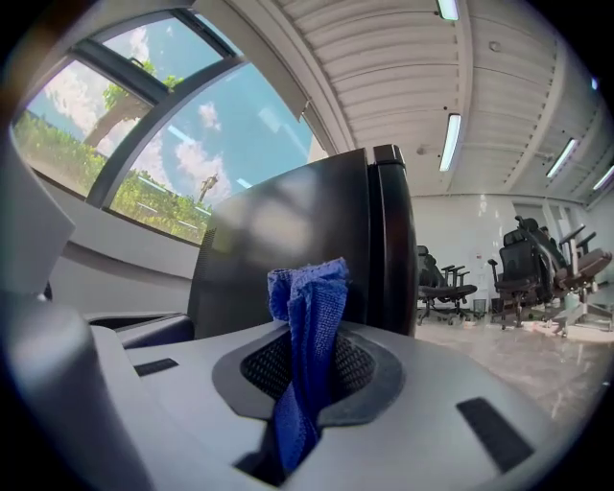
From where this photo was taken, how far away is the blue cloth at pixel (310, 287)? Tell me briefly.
Roughly 7.5 centimetres from the viewpoint.
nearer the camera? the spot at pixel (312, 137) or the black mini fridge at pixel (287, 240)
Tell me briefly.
Looks like the black mini fridge at pixel (287, 240).
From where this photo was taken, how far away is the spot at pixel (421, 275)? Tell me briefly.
The depth is 184.0 centimetres.
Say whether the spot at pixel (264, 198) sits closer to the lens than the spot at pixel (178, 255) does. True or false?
True.
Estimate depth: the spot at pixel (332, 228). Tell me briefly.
About 13.0 centimetres from the camera.
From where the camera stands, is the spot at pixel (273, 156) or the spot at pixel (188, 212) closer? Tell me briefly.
That's the spot at pixel (188, 212).
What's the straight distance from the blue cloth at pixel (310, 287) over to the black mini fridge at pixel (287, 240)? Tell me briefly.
Around 8.6 centimetres, point to point.
